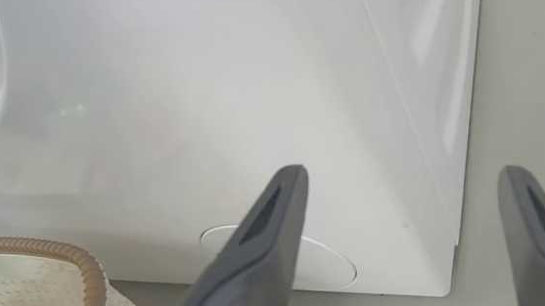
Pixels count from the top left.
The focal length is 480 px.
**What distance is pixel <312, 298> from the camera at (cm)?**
About 38.0 cm.

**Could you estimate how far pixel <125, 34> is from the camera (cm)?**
About 17.0 cm.

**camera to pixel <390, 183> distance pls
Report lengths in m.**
About 0.214 m.

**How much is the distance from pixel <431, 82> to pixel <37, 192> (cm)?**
About 24.3 cm.

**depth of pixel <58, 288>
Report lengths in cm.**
About 40.0 cm.

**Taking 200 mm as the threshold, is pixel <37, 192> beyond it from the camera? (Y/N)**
Y.

